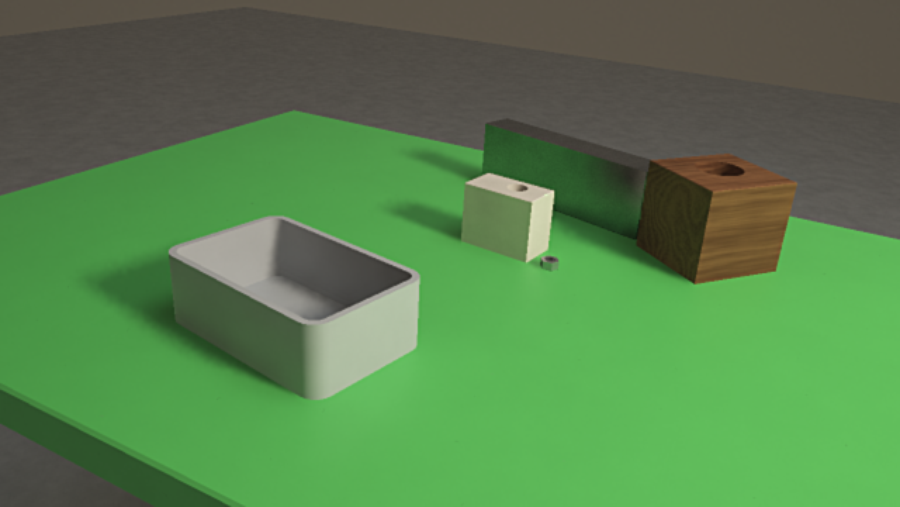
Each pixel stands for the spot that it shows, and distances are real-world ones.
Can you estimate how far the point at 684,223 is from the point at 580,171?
Around 0.123 metres.
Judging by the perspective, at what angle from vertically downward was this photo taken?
Around 66°.
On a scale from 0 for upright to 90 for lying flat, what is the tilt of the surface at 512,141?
Around 0°.
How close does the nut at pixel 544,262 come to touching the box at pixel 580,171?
Around 0.094 metres.
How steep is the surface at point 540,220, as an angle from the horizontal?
Around 90°.
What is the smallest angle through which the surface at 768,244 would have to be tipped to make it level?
Around 90°.
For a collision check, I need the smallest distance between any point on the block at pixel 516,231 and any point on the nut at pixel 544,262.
Around 0.010 metres.
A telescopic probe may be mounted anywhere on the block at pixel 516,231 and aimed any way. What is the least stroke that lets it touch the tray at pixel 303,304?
Around 0.144 metres.
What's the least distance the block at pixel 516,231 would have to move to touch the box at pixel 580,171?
Around 0.075 metres.
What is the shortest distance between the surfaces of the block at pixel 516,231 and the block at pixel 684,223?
Around 0.078 metres.
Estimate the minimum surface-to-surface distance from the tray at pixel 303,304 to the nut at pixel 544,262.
Around 0.147 metres.
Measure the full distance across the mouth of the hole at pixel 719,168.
Around 0.038 metres.
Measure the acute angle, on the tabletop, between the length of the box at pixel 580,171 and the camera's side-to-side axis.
Around 45°.
